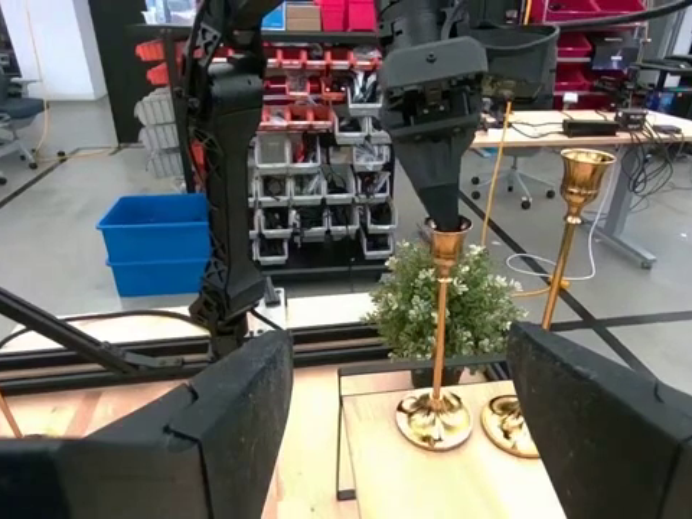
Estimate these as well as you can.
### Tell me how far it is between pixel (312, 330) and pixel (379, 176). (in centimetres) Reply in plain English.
Estimated: 178.9 centimetres.

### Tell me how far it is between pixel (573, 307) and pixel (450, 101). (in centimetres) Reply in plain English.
Estimated: 233.9 centimetres.

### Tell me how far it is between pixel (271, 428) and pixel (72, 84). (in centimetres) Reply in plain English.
Estimated: 610.4 centimetres.

